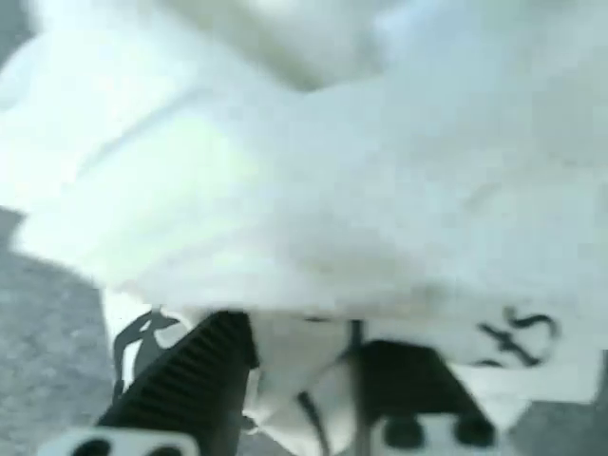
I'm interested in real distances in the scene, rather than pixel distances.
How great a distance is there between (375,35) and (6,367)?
0.142 metres

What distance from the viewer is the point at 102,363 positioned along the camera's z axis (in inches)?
5.31

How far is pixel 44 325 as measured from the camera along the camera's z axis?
0.124 meters

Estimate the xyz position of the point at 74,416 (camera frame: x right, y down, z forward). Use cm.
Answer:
(-7.8, 6.4, 14.8)

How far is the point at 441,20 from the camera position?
0.093 metres

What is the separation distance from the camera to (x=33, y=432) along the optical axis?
0.150m

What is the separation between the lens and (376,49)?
3.74 inches

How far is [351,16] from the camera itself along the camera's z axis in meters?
0.091

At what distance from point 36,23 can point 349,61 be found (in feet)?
0.210

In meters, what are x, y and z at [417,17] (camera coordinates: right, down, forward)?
(0.025, -0.046, 0.093)

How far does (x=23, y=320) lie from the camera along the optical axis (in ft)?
0.401

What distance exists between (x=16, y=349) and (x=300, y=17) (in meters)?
0.123

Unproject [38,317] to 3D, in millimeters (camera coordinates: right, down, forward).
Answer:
(-75, 25, 122)

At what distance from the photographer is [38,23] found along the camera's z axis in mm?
84

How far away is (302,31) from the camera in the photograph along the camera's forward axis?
0.301 feet
